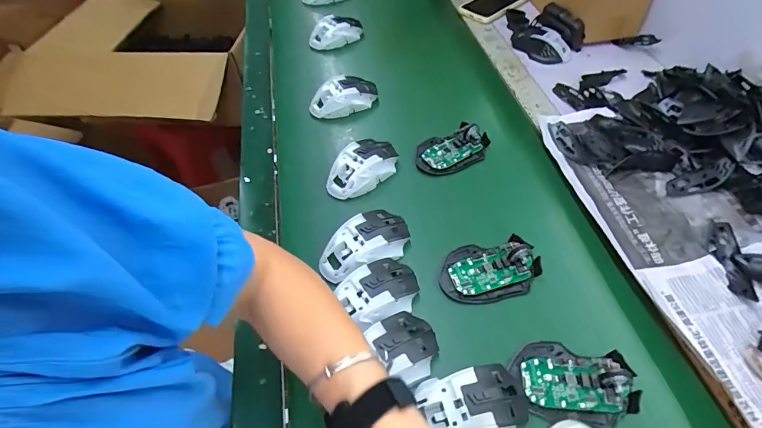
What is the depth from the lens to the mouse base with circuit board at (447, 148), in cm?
59.6
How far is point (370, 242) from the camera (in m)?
0.469
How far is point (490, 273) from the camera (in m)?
0.457
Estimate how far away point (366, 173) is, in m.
0.556
